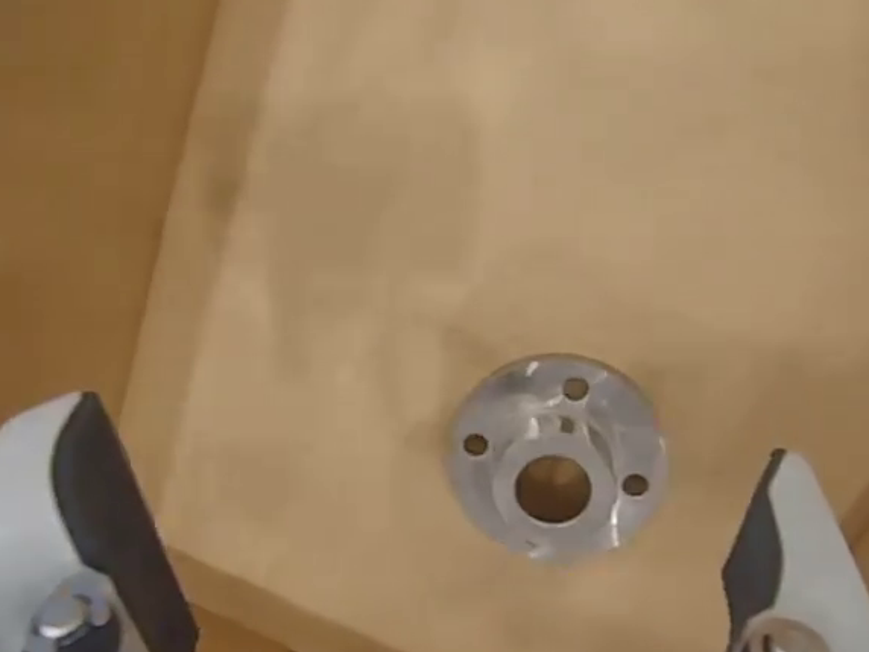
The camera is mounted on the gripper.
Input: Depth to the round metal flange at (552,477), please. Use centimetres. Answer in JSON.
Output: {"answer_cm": 19.6}
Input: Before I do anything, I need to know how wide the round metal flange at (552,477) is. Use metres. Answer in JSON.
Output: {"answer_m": 0.055}
